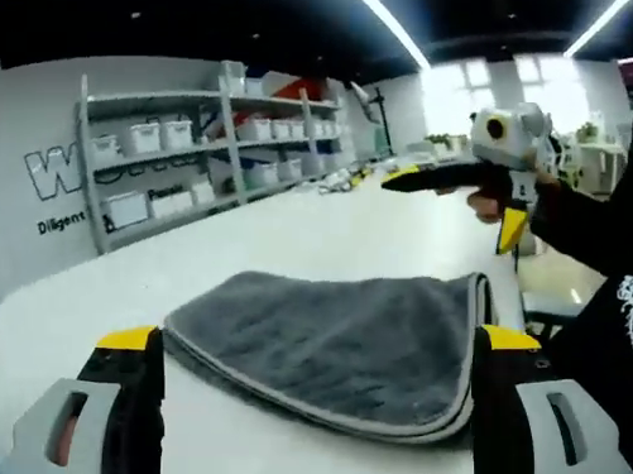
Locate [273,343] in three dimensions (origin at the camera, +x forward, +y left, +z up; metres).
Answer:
(0.245, 0.041, -0.104)

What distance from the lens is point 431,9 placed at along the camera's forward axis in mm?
2698

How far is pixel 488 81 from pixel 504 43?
1047 millimetres

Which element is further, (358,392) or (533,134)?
(533,134)

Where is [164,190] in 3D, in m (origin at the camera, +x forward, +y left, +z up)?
(2.685, 1.731, 0.501)

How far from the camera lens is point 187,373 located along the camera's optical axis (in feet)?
0.716

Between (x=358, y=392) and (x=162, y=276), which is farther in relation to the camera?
(x=162, y=276)

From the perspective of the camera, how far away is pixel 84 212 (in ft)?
6.259

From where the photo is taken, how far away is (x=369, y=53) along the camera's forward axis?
409.3 centimetres

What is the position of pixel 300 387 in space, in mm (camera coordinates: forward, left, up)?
(181, 12, -115)

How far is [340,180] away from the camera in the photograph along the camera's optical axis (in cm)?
134.6

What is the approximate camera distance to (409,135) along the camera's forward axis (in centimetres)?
544.6

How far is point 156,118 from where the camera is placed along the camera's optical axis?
242.6 cm

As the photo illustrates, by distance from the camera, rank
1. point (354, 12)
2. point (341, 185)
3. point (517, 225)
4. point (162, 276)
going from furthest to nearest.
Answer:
1. point (354, 12)
2. point (341, 185)
3. point (162, 276)
4. point (517, 225)

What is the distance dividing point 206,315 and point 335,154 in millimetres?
4730

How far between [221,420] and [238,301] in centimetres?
19.3

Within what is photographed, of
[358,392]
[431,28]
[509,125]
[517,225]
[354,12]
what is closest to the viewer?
[358,392]

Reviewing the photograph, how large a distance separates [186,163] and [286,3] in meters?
2.298

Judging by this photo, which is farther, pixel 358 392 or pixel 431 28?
pixel 431 28

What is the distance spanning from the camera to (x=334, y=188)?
1326 millimetres

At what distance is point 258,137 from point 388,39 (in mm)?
2968

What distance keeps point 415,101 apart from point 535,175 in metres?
6.083

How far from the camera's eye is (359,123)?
572.3cm
